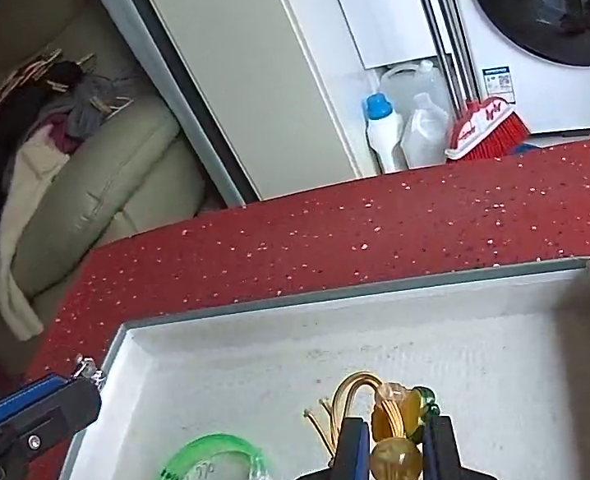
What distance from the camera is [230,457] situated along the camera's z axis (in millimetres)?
247

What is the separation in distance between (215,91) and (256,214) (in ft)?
2.273

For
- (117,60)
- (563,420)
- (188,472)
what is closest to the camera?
(563,420)

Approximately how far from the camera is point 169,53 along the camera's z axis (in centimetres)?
100.1

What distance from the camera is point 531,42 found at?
1008mm

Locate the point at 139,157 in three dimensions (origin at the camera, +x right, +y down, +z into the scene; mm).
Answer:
(-321, -172, 994)

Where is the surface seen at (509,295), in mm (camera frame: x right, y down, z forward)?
(103, 26, 229)

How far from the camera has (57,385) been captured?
19.4 centimetres

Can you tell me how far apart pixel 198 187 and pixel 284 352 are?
1001 millimetres

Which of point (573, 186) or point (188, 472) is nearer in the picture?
point (188, 472)

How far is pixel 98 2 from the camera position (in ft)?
4.241

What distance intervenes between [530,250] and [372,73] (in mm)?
1082

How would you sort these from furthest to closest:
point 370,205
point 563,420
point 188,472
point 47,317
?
point 47,317
point 370,205
point 188,472
point 563,420

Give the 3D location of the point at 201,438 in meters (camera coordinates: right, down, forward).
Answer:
(-0.052, 0.101, 0.247)

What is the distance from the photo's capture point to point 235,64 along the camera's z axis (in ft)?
3.190

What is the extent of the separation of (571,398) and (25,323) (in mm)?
1123

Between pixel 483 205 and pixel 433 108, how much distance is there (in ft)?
3.003

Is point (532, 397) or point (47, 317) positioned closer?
point (532, 397)

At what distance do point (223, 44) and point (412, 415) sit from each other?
0.950m

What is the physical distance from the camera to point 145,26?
0.959m

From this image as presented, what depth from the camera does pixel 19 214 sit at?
968mm

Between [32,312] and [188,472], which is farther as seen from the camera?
[32,312]

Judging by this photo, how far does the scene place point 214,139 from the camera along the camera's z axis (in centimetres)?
113.8
